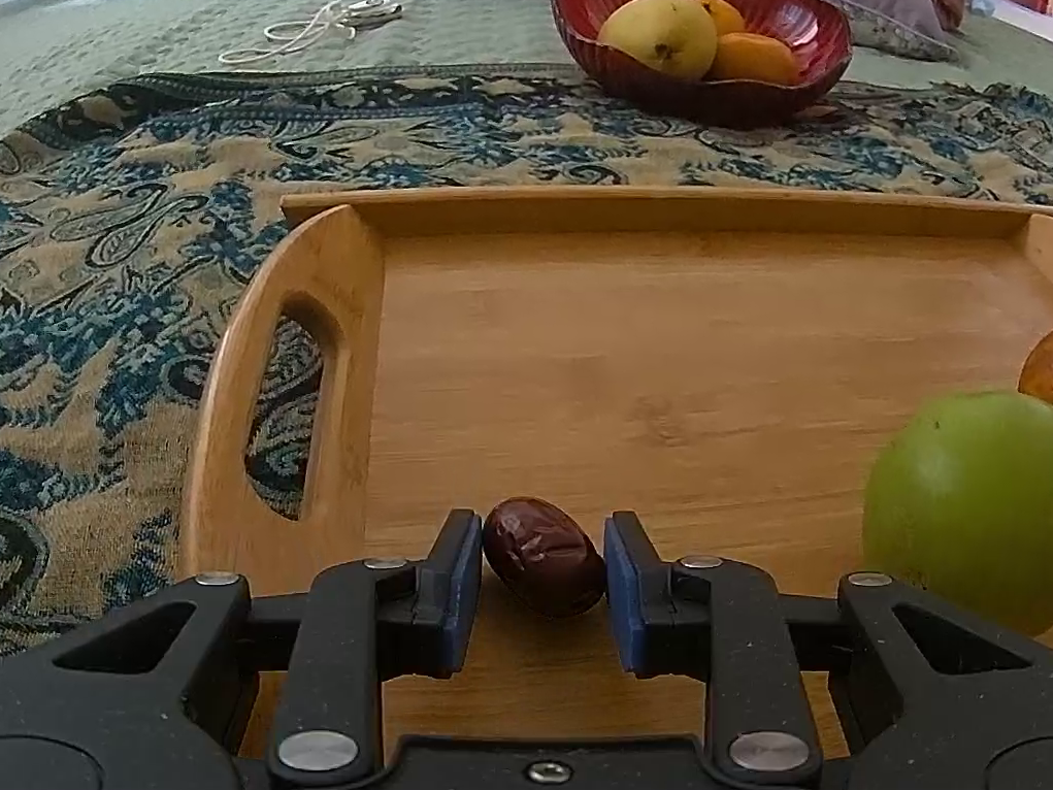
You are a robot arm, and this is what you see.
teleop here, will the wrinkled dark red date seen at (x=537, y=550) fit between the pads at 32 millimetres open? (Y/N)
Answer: Y
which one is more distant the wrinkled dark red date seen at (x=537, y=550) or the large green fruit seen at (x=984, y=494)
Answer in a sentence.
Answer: Between the large green fruit seen at (x=984, y=494) and the wrinkled dark red date seen at (x=537, y=550), the one that lies farther from the camera is the wrinkled dark red date.
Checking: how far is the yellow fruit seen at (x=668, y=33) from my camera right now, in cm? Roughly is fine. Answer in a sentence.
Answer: Looking through the camera, the yellow fruit seen at (x=668, y=33) is about 45 centimetres away.
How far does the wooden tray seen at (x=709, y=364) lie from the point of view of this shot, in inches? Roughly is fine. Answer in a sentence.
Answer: From where the picture was taken, the wooden tray seen at (x=709, y=364) is about 9 inches away.
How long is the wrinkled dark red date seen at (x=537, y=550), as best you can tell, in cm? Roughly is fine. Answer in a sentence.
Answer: The real-world length of the wrinkled dark red date seen at (x=537, y=550) comes to approximately 3 centimetres.
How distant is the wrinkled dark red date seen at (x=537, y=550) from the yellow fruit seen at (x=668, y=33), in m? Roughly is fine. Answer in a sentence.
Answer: distance from the yellow fruit seen at (x=668, y=33) to the wrinkled dark red date seen at (x=537, y=550) is roughly 0.38 metres
